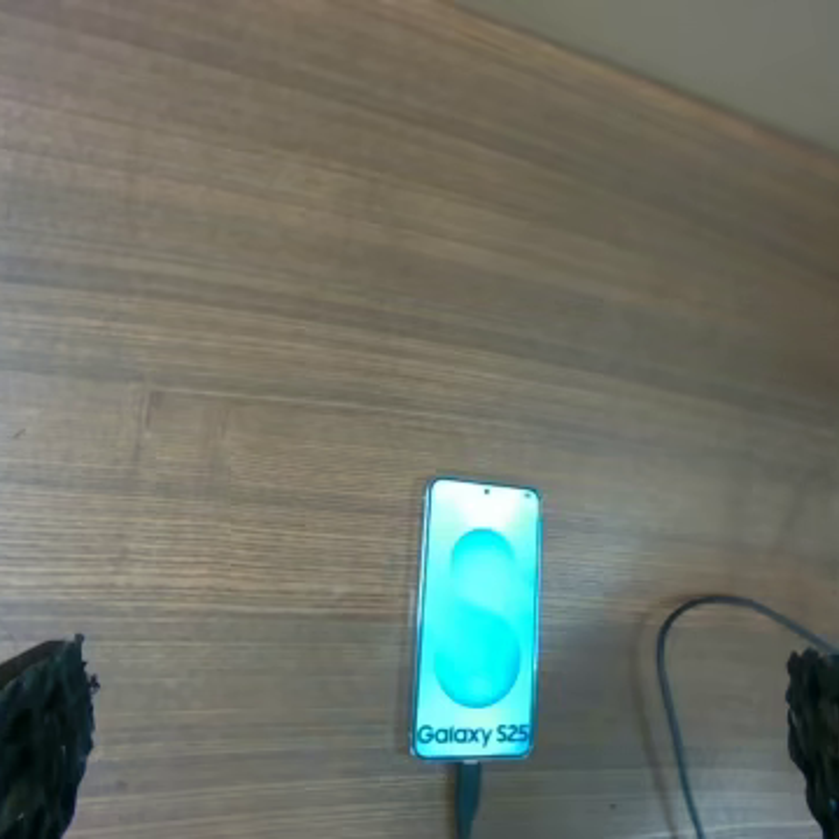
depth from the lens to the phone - 16.6 inches.
